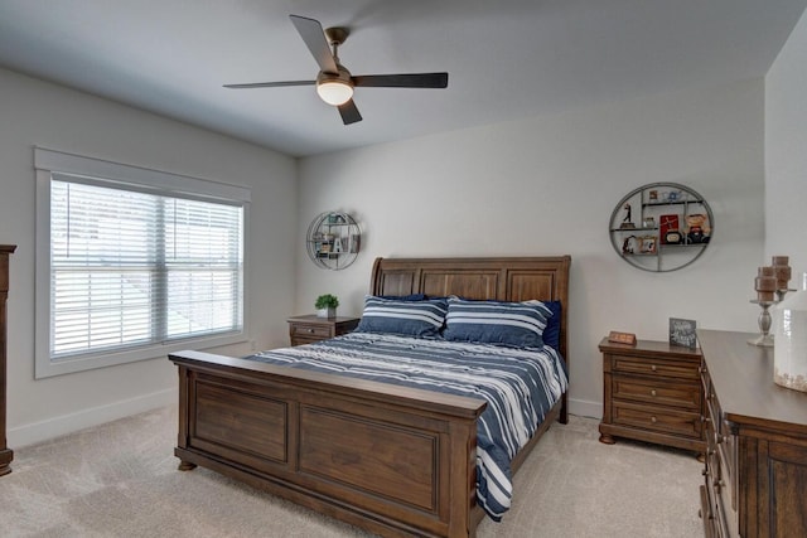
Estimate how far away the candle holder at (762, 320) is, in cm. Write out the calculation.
Edges: (764, 301), (760, 347)
Actual span ≈ 20.6 cm
Apparent span = √((764 - 760)² + (347 - 301)²) = 46 px
Focal length ≈ 420 px
Depth = focal length × actual span / apparent span = 420 × 20.6 / 46 = 188.1 cm
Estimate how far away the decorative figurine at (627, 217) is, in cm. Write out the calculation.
Edges: (625, 203), (630, 229)
Actual span ≈ 21.6 cm
Apparent span = √((630 - 625)² + (229 - 203)²) = 26 px
Depth = focal length × actual span / apparent span = 420 × 21.6 / 26 = 348.9 cm
